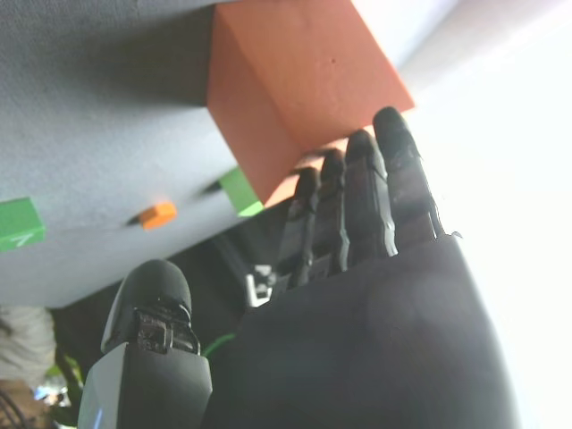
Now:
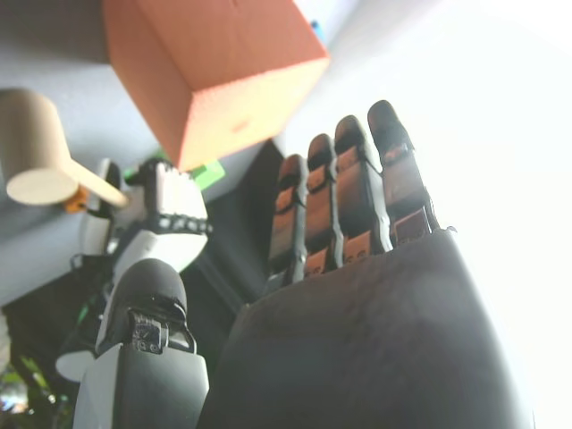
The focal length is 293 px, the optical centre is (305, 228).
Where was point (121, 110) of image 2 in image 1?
[202, 142]
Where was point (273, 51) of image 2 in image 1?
[367, 106]
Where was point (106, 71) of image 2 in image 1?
[202, 113]
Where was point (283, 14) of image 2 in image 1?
[376, 69]
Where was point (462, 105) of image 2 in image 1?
[523, 135]
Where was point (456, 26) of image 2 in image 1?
[523, 59]
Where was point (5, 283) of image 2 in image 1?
[72, 288]
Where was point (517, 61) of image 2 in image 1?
out of view
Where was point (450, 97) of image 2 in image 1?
[511, 127]
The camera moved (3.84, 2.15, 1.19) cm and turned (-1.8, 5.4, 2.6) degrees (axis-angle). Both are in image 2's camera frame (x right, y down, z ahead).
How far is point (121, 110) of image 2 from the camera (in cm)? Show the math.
In image 1: (202, 142)
Lens distortion: small
Corrected for the turn = (202, 142) rotated by (1.8, -5.4, -2.6) degrees = (164, 134)
Disparity in x = 164 - 121 = 43 px
Pixels from centre = 164 - 305 = -141 px
Depth = (focal length * move right - pixels from centre * move ahead) / disparity = (293 * 3.84 - (-141) * 1.19) / 43 = (1125.12 - (-167.79)) / 43 = 1292.91 / 43 = 30.1 cm
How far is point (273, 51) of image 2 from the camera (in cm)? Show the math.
In image 1: (367, 106)
Lens distortion: small
Corrected for the turn = (367, 106) rotated by (1.8, -5.4, -2.6) degrees = (334, 95)
Disparity in x = 334 - 273 = 61 px
Pixels from centre = 334 - 305 = 29 px
Depth = (focal length * move right - pixels from centre * move ahead) / disparity = (293 * 3.84 - 29 * 1.19) / 61 = (1125.12 - 34.51) / 61 = 1090.61 / 61 = 17.9 cm
